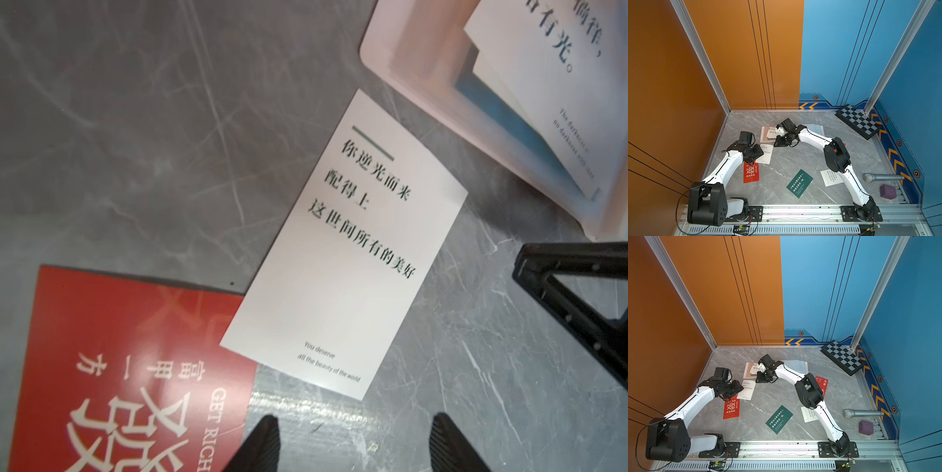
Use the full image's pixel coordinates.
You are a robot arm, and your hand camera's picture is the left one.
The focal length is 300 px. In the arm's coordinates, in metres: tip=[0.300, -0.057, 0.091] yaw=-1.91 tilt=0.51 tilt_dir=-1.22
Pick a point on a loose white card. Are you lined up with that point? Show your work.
Loose white card: at (346, 249)
Going straight down, the gripper lands at: (303, 339)
Error right in the picture ≈ 0.024 m
Error up in the picture ≈ 0.046 m
Picture right, in the arm's axes = (cos(yaw), sin(yaw)) = (cos(-1.91), sin(-1.91)) = (-0.333, -0.943)
Picture up, in the arm's axes = (-sin(yaw), cos(yaw)) = (0.943, -0.333)
Move = error right × picture right + error up × picture up = 0.024 × (-0.333, -0.943) + 0.046 × (0.943, -0.333) = (0.035, -0.038) m
Target = tip + move = (0.300, -0.057) + (0.035, -0.038) = (0.335, -0.095) m
Distance to move = √(0.035² + (-0.038)²) = 0.052 m
Lined up (within 0.02 m)? 0.052 ≥ 0.02, so no
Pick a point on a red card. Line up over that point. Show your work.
Red card: at (125, 405)
Going straight down, the gripper lands at: (303, 339)
Error right in the picture ≈ -0.083 m
Error up in the picture ≈ -0.017 m
Picture right, in the arm's axes = (cos(yaw), sin(yaw)) = (cos(-1.91), sin(-1.91)) = (-0.333, -0.943)
Picture up, in the arm's axes = (-sin(yaw), cos(yaw)) = (0.943, -0.333)
Move = error right × picture right + error up × picture up = -0.083 × (-0.333, -0.943) + (-0.017) × (0.943, -0.333) = (0.012, 0.084) m
Target = tip + move = (0.300, -0.057) + (0.012, 0.084) = (0.312, 0.027) m
Distance to move = √(0.012² + 0.084²) = 0.085 m
Lined up before moving (within 0.02 m)? 0.085 ≥ 0.02, so no
